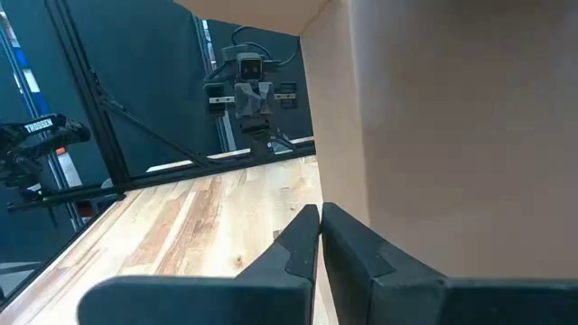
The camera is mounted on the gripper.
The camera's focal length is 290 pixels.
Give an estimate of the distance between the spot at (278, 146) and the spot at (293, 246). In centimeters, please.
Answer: 68.5
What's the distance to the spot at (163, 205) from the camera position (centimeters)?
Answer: 61.4
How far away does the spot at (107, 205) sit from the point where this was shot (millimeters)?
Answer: 697
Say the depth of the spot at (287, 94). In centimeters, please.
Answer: 61.2
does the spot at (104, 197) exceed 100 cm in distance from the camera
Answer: No.
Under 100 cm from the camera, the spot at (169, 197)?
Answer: Yes.
